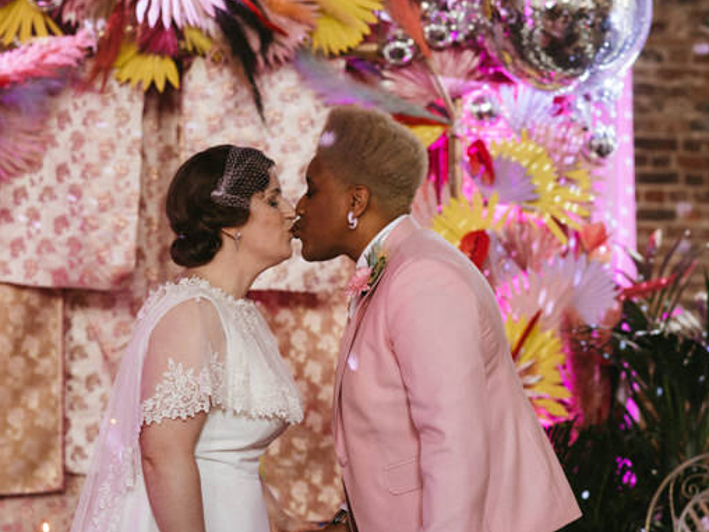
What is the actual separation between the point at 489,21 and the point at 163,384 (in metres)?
2.08

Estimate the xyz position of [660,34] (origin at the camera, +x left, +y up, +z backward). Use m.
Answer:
(-1.32, 1.00, -6.16)

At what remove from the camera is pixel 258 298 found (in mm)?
4210

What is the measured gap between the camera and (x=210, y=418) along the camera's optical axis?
2455mm

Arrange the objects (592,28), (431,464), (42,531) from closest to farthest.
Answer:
(431,464) < (42,531) < (592,28)

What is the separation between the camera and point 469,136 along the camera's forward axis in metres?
4.23

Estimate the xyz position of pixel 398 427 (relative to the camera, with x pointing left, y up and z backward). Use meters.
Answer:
(-0.08, -0.29, -2.55)

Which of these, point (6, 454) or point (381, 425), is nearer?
point (381, 425)

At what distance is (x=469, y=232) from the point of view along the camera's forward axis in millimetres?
4082

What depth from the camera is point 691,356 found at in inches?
175

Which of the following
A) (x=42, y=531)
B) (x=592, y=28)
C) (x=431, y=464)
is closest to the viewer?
(x=431, y=464)

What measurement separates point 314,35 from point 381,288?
1733 mm

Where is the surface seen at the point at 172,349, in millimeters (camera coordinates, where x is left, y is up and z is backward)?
(307, -141, -2397)

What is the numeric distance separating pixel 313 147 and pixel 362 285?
60.2 inches

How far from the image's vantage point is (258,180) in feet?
8.53

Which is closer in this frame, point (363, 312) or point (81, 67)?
point (363, 312)

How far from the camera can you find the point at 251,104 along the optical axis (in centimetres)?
414

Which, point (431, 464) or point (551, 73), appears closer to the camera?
point (431, 464)

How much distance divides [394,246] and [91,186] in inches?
66.0

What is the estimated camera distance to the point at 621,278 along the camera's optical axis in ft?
16.5

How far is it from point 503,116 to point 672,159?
6.95 ft

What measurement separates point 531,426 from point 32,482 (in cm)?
194

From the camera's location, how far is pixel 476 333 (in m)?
2.49
